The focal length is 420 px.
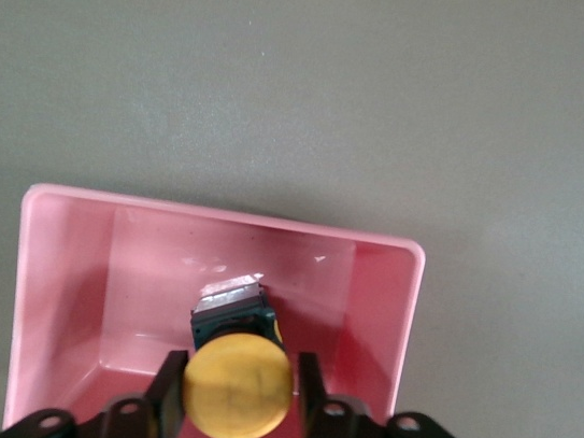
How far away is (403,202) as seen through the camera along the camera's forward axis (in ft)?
0.717

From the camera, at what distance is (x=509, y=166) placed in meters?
0.221

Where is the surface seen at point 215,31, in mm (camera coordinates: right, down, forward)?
(-38, -93, 205)

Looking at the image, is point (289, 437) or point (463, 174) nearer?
point (289, 437)

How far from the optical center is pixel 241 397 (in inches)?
5.55

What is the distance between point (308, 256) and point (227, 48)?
0.112 metres

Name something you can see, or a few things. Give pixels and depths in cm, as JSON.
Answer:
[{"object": "yellow button", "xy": [238, 384], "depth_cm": 14.1}, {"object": "pink bin", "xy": [66, 277], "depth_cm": 16.7}]

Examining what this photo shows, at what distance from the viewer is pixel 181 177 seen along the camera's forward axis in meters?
0.210

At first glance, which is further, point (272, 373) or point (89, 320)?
point (89, 320)

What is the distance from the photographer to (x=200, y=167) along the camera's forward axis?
210mm

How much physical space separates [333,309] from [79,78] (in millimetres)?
175

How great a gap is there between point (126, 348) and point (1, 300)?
0.070 meters

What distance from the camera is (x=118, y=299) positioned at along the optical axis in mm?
212

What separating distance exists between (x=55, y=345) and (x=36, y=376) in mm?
14

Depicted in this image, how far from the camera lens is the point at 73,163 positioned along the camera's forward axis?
0.675ft

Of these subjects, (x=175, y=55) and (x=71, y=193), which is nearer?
(x=71, y=193)

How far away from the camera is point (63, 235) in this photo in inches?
6.36

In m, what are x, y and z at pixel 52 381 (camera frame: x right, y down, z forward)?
(-0.101, 0.069, 0.169)
